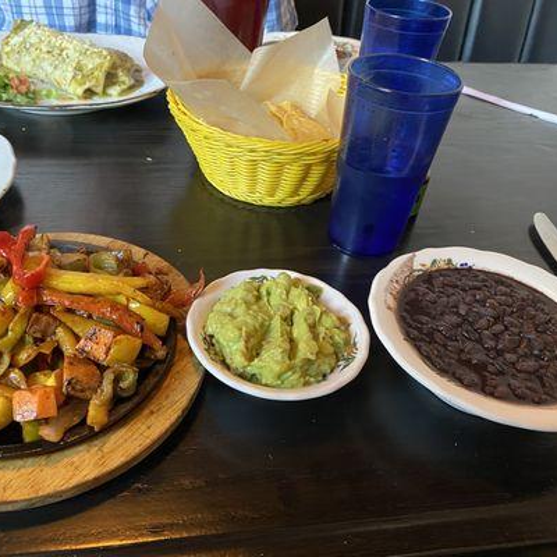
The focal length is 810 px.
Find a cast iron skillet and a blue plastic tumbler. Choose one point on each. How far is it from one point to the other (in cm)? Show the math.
Cast iron skillet: pixel (13, 430), depth ≈ 51.0 cm
Blue plastic tumbler: pixel (387, 146), depth ≈ 63.0 cm
Offset across the image ≈ 32.9 cm
Depth offset = 63.0 − 51.0 = 12.0 cm
Distance = √(offset across the image² + depth offset²) = √(32.9² + 12.0²) = 35.0 cm
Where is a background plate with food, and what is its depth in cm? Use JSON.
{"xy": [48, 71], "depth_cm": 91.3}
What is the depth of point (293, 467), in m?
0.51
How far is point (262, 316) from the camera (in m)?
0.56
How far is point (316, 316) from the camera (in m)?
0.57
